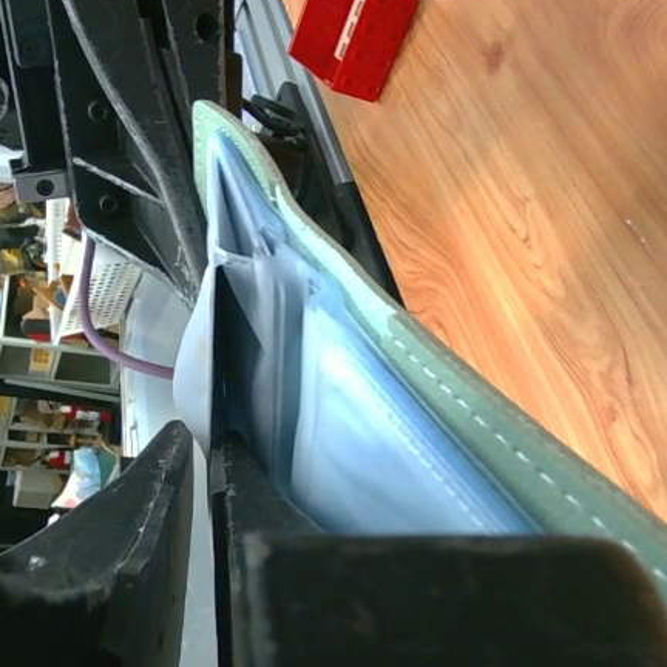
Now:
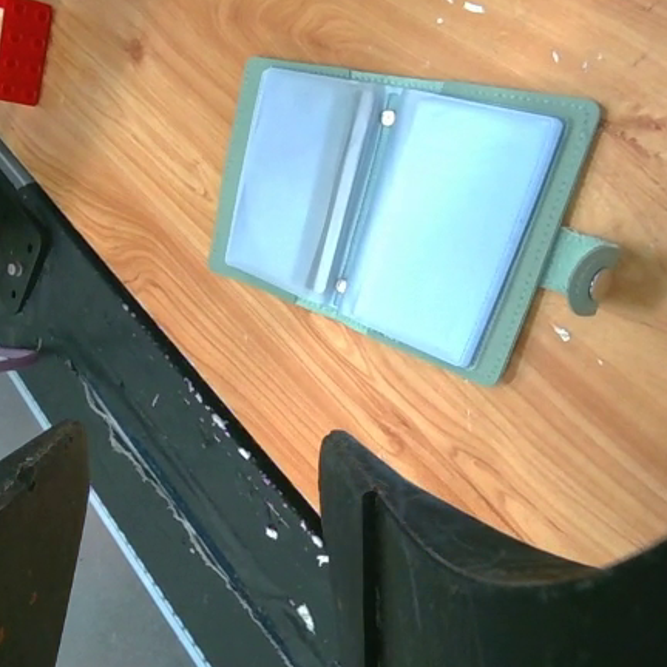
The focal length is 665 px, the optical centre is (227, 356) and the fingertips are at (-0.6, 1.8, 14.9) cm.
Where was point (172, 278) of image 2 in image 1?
[459, 322]
